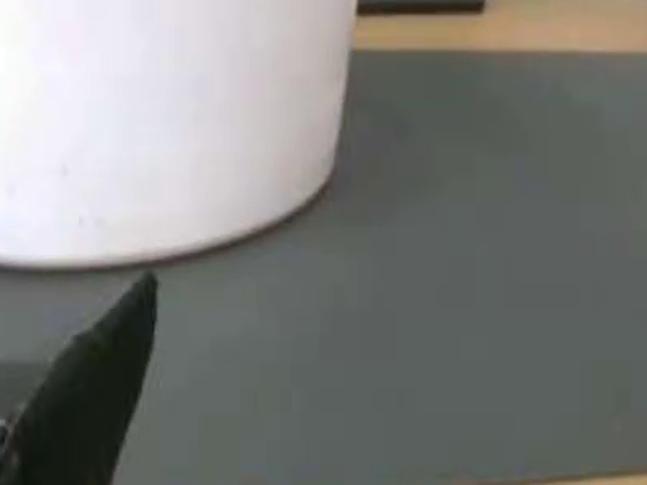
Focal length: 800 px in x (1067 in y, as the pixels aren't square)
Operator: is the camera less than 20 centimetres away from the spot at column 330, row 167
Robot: nope
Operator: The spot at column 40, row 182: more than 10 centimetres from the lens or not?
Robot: yep
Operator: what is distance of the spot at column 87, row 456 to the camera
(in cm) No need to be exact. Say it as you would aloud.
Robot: eleven centimetres
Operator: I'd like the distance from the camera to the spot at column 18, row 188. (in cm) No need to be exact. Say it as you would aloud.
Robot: twenty-six centimetres
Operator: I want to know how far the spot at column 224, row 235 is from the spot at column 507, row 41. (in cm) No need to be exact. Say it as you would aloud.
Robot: thirty-five centimetres
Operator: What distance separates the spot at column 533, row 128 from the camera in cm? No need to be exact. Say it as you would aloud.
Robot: forty-two centimetres
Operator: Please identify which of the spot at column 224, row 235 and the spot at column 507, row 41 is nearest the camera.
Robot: the spot at column 224, row 235
